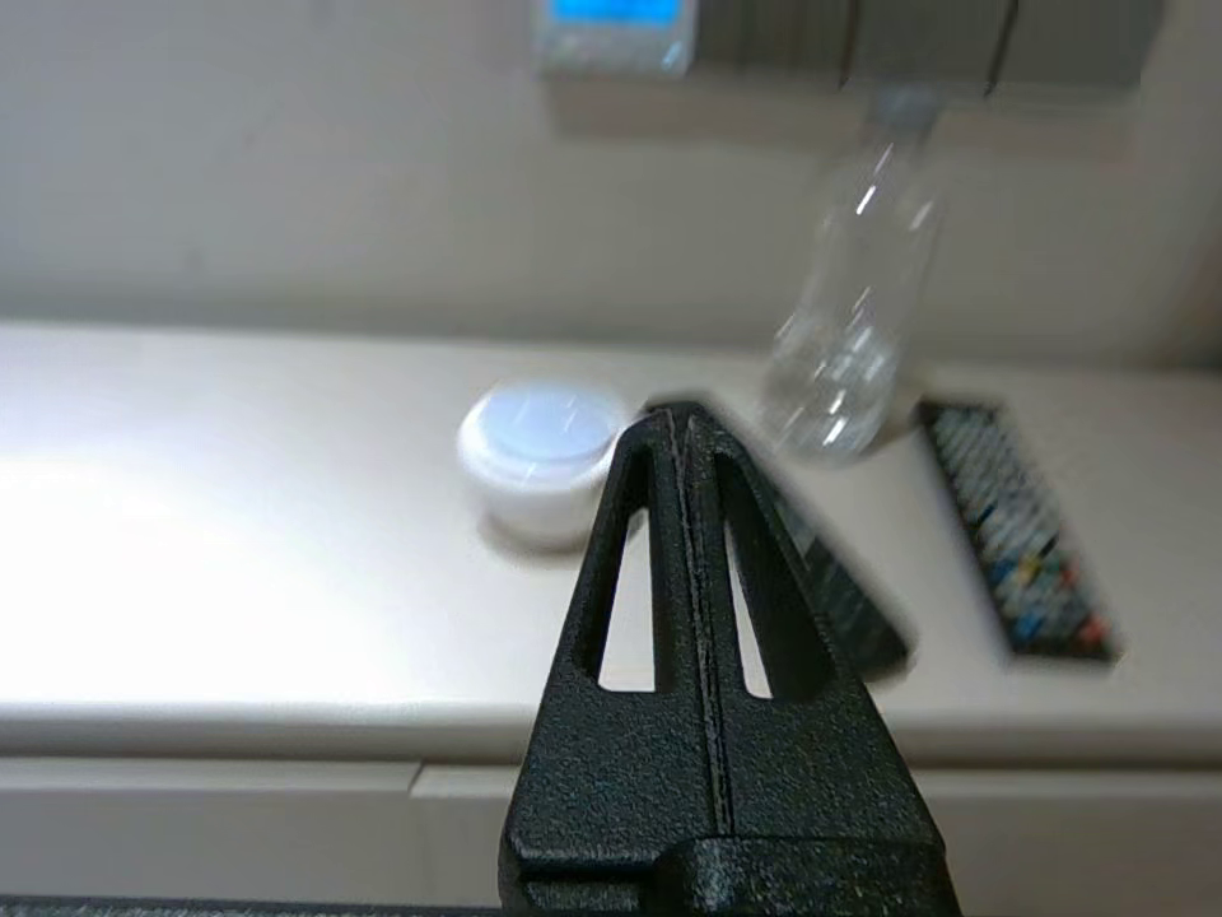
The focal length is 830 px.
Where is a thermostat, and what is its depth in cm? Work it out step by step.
Location: (596, 36)
Edges: (533, 38), (694, 38)
Size in pixels = 694 − 533 = 161 px
Physical size ≈ 8.5 cm
Distance from the camera = focal length × physical size / size in pixels = 830 × 8.5 / 161 = 43.8 cm
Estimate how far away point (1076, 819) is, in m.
0.383
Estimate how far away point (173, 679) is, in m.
0.339
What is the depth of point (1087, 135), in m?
0.486
